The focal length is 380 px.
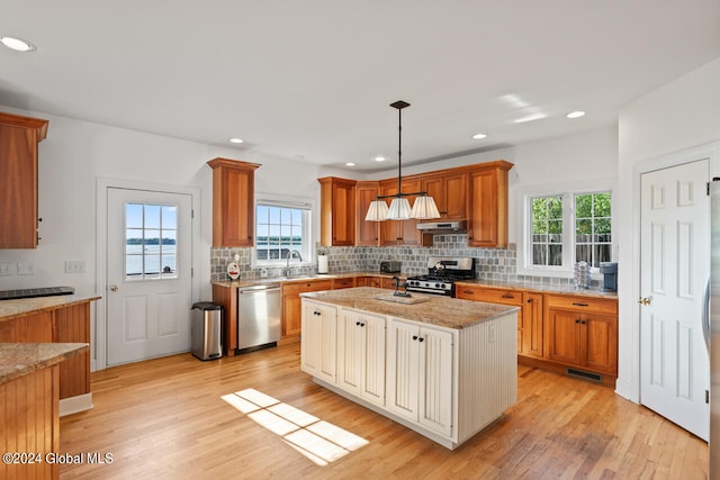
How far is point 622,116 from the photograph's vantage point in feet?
11.3

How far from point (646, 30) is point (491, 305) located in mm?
2007

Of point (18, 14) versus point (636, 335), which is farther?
point (636, 335)

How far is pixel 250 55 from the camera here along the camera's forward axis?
252 centimetres

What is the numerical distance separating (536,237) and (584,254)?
1.87 feet

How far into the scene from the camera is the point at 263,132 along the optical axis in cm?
427

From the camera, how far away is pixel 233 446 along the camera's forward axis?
2.55m

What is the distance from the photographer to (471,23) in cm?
212

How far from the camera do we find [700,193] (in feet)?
8.84

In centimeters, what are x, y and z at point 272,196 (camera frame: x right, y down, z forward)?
(-125, -63, 546)

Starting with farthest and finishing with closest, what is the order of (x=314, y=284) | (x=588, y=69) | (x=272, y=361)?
1. (x=314, y=284)
2. (x=272, y=361)
3. (x=588, y=69)

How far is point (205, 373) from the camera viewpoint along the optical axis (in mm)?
3945

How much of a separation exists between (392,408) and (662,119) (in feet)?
10.1

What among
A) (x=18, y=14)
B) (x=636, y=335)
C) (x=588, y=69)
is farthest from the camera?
(x=636, y=335)

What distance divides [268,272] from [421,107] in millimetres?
3159

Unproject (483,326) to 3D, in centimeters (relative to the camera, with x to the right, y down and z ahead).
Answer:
(85, 60, 262)

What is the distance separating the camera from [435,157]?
548 cm

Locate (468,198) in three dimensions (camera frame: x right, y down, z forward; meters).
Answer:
(1.40, -0.54, 4.92)

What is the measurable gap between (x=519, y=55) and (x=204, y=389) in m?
3.74

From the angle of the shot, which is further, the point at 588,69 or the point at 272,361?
the point at 272,361

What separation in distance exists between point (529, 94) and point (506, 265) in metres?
2.35

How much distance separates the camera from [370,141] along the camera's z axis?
183 inches
